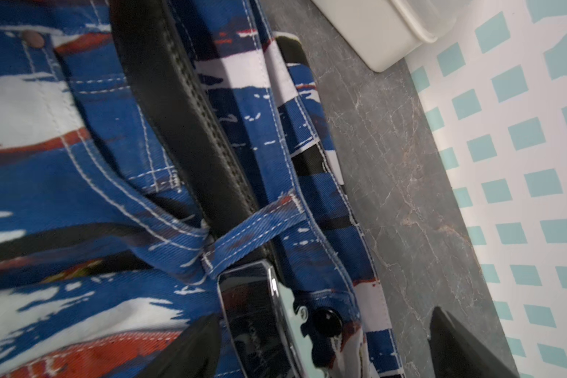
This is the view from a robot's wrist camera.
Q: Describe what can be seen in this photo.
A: A patterned blue garment with white, red and black markings lies on a grey veined surface, with a black belt threaded through its loop. A shiny metal buckle is near the bottom, between two dark, blurry gripper fingers. On the right are a white plastic container and a white panel with rows of square openings.
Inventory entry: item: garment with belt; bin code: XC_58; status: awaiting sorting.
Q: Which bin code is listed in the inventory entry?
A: XC_58
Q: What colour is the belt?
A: The belt is black.
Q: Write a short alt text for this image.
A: Close-up of a patterned garment and a belt with a shiny buckle, beside white plastic containers.
Q: What movement along the gripper's own three axes takes its tips to the trousers at (50, 172)?
A: The trousers at (50, 172) are 11.4cm left, 5.1cm up and 3.3cm forward.
